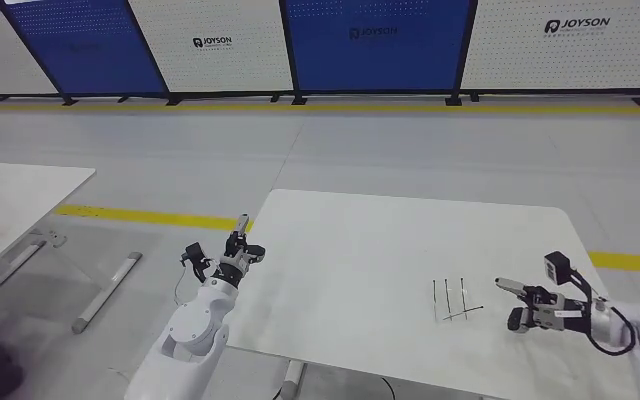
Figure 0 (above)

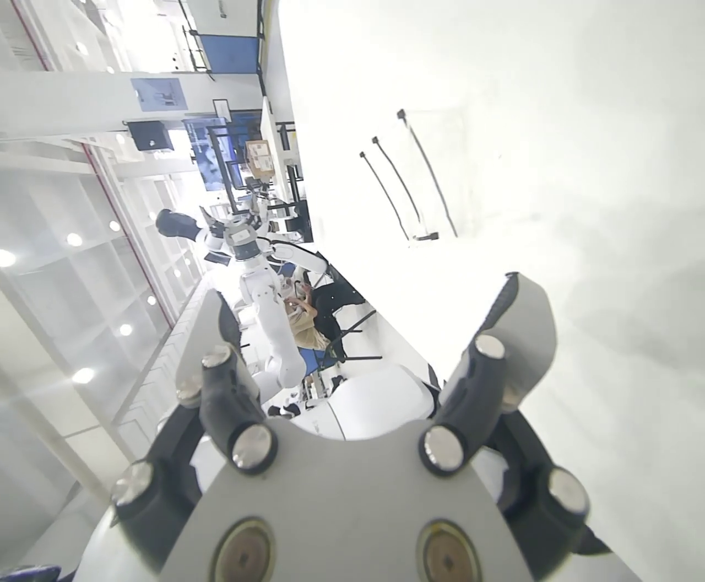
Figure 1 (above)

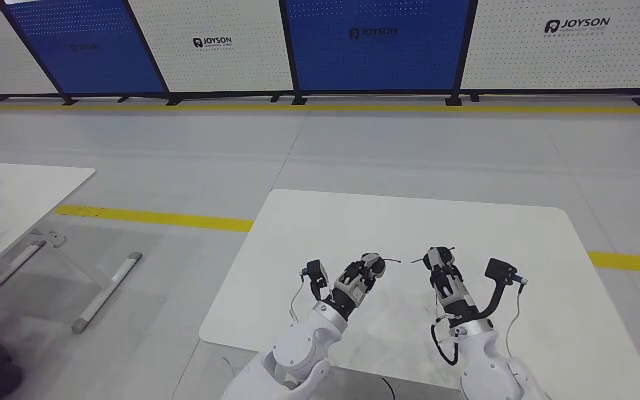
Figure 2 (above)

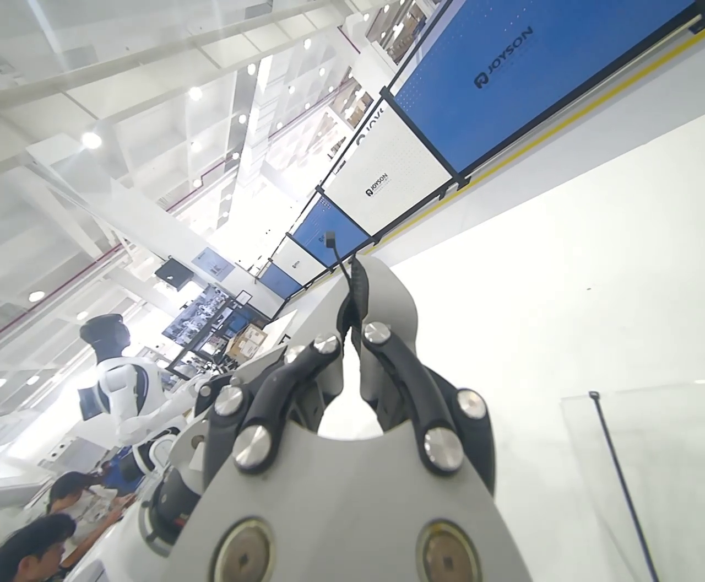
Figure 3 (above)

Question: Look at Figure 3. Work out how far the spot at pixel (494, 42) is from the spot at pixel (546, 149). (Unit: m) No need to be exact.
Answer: Looks like 0.8 m.

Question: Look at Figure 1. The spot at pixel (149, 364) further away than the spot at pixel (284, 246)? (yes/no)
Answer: yes

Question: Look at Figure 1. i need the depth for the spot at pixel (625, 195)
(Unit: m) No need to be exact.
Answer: About 0.1 m from the camera.

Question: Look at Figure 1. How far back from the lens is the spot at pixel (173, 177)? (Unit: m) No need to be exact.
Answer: That's 5.2 m.

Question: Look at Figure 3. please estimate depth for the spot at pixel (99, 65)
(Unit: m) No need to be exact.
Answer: It's 4.2 m away.

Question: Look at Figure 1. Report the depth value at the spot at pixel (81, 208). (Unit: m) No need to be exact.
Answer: 4.3 m.

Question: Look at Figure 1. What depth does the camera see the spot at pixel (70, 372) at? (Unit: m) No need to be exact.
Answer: Depth: 3.6 m.

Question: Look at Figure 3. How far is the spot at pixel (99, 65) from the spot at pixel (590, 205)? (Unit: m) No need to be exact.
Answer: I get 7.1 m.

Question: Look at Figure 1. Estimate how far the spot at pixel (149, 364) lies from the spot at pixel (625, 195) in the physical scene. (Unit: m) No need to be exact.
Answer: 6.5 m or so.

